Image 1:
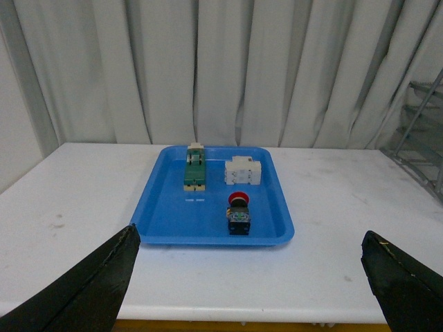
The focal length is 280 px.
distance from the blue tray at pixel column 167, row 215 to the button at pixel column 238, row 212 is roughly 0.136m
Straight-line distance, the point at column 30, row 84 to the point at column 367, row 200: 0.785m.
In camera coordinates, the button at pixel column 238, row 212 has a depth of 0.461m.
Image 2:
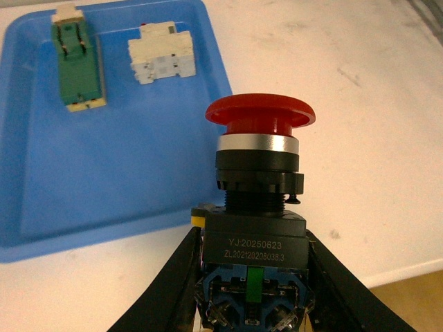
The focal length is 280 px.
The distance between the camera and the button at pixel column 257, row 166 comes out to 0.083m.
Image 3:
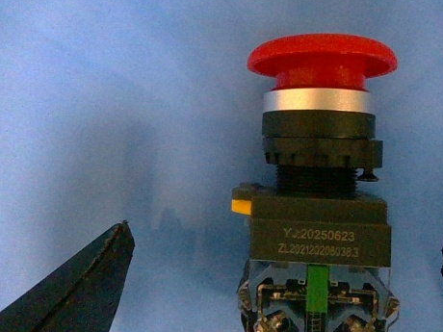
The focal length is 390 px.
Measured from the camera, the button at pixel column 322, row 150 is 0.084m away.
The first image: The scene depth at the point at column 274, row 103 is 0.670m.
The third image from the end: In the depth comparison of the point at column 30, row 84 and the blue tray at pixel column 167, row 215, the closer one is the blue tray at pixel column 167, row 215.
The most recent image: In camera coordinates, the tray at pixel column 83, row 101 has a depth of 0.128m.
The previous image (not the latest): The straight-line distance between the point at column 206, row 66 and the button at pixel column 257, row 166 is 0.292m.
